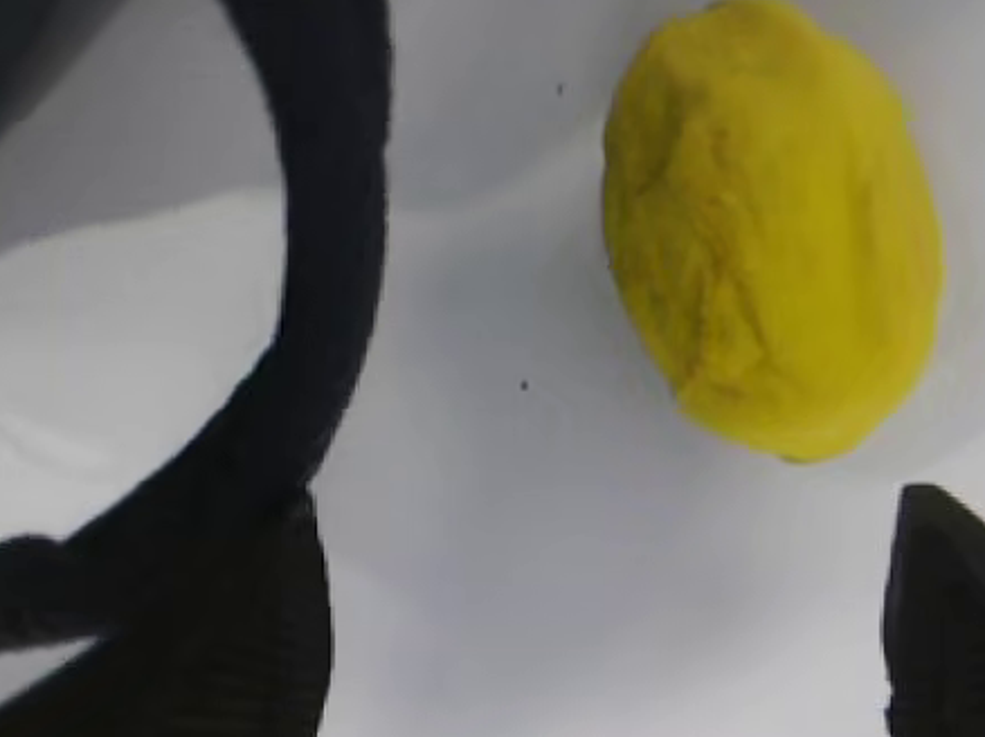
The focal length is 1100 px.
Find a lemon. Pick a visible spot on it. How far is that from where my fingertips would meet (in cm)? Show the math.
Where the fingertips would meet: pixel (599, 562), depth ≈ 12.1 cm
Lemon: pixel (772, 228), depth ≈ 16.0 cm
Forward = object depth - fingertip depth = 16.0 - 12.1 = 3.9 cm
Right of the fingertips ≈ 2.5 cm
Down from the fingertips ≈ -4.1 cm
Total distance = sqrt(forward^2 + right^2 + down^2) = sqrt(3.9^2 + 2.5^2 + (-4.1)^2) = 6.2 cm
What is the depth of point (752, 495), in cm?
20.8
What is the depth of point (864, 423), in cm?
18.0
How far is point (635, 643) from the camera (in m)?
0.217
